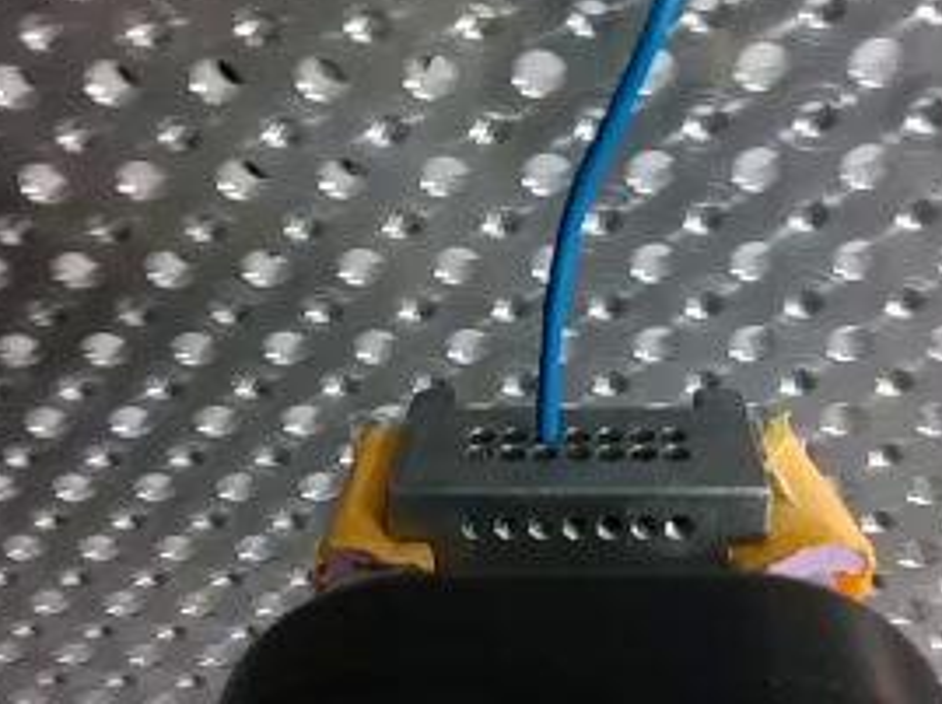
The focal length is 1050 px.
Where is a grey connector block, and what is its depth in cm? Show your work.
Location: (632, 499)
Endpoints: (393, 479), (765, 479)
Size in pixels = 765 - 393 = 372 px
Physical size: about 4.0 cm
Depth = focal length * physical size / size in pixels = 1050 * 4.0 / 372 = 11.3 cm
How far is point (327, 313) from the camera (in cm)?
22.2
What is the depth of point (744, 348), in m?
0.22
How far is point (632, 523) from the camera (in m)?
0.11
